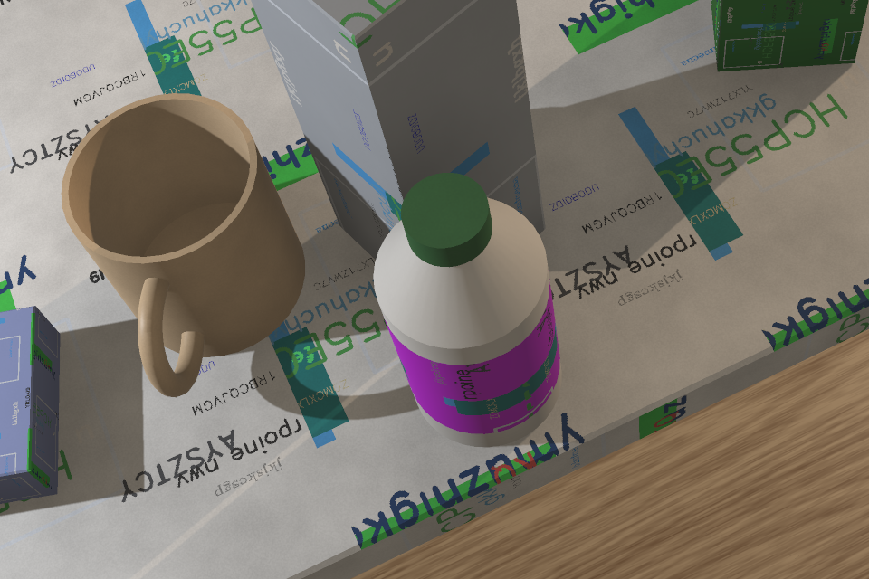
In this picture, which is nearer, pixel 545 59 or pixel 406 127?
pixel 406 127

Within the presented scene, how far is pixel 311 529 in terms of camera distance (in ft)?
1.782

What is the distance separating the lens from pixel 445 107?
0.472m

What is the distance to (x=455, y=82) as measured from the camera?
466mm

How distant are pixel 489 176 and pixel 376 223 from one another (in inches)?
2.16

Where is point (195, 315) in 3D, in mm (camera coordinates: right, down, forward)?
(-101, 11, 553)

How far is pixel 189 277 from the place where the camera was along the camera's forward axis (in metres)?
0.527

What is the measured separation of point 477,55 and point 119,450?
0.791 feet

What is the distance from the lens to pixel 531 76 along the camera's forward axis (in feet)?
2.089

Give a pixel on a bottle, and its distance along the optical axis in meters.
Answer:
[470,312], 0.460 meters

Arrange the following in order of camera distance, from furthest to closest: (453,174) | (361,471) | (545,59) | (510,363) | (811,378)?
(811,378), (545,59), (361,471), (510,363), (453,174)

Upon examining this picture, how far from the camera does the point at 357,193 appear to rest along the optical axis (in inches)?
21.33

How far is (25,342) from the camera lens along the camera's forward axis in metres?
0.570

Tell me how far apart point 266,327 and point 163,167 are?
0.281 ft

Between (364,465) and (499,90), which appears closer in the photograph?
(499,90)

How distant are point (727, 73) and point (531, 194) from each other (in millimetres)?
129

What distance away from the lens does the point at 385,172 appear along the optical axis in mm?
486

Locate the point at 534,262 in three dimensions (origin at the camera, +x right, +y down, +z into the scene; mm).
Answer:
(36, -10, 472)
